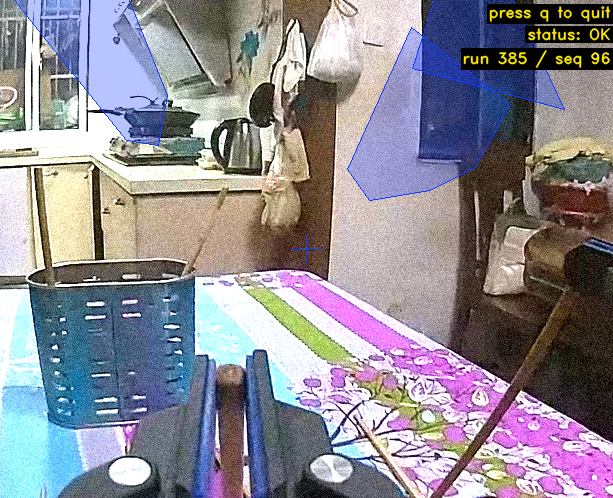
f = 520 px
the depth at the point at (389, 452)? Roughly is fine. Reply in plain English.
I'd say 17 inches.
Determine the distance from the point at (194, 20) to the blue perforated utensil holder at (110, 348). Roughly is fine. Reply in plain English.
I get 81 inches.
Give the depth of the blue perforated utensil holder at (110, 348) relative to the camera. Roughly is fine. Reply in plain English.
Somewhere near 16 inches.
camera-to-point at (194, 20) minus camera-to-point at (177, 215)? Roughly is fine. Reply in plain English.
by 18 inches
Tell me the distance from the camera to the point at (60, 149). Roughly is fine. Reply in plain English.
Close to 115 inches.
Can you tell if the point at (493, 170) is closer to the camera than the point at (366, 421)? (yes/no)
no
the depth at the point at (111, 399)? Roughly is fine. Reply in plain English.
I'd say 17 inches.
